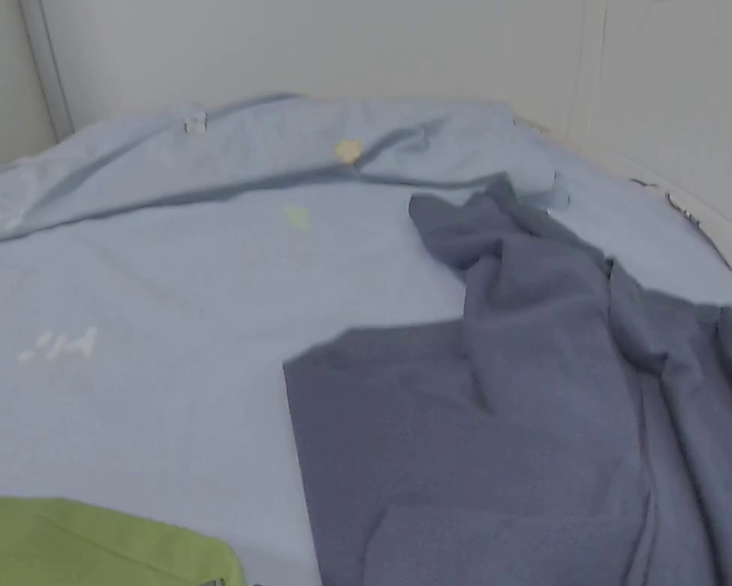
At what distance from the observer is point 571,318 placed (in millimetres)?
209

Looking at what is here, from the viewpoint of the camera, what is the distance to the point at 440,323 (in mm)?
220

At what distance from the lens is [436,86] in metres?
1.306

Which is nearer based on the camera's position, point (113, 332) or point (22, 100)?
point (113, 332)

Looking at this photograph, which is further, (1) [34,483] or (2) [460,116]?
(2) [460,116]

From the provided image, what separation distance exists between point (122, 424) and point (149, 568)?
0.246ft

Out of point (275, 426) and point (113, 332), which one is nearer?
point (275, 426)

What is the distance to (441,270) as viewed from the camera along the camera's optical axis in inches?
11.47

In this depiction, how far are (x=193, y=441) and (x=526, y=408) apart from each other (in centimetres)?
14.1

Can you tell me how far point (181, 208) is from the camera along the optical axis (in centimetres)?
37.0

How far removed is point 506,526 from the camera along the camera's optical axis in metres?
0.118

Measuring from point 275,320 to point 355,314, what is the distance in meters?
0.046

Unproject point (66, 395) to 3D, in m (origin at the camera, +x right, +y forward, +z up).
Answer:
(-0.145, 0.147, -0.045)

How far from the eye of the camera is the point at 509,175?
0.440m

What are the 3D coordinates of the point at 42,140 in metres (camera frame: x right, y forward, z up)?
(-1.066, 1.055, 0.624)

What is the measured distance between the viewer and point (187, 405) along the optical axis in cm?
15.4

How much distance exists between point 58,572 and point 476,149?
20.02 inches

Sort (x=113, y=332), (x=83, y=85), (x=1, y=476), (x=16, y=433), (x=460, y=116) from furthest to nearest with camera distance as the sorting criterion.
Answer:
(x=83, y=85)
(x=460, y=116)
(x=113, y=332)
(x=16, y=433)
(x=1, y=476)

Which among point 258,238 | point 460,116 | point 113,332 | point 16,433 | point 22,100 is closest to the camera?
point 16,433

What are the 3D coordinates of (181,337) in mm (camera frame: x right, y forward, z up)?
(-100, 195, -22)

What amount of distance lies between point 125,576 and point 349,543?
0.074 meters

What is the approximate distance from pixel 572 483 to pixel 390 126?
1.372 ft

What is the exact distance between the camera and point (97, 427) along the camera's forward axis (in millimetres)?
135
